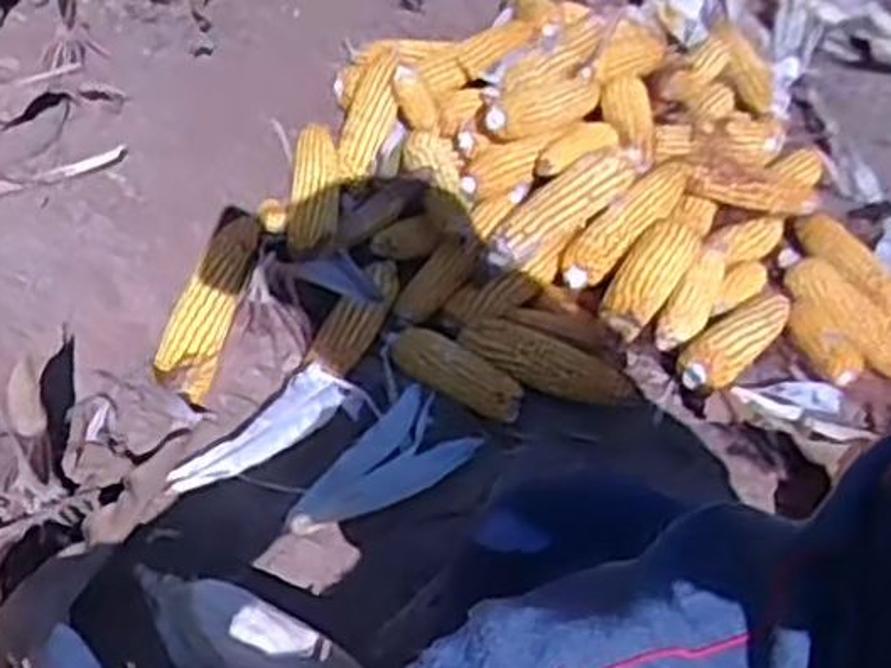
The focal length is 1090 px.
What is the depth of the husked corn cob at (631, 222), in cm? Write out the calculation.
Opposite edges: (565, 283), (685, 163)
Physical size ≈ 18.2 cm
Size in the image = sqrt((685 - 565)^2 + (283 - 163)^2) = 170 px
Distance from the camera = focal length * physical size / size in the image = 1090 * 18.2 / 170 = 116.7 cm
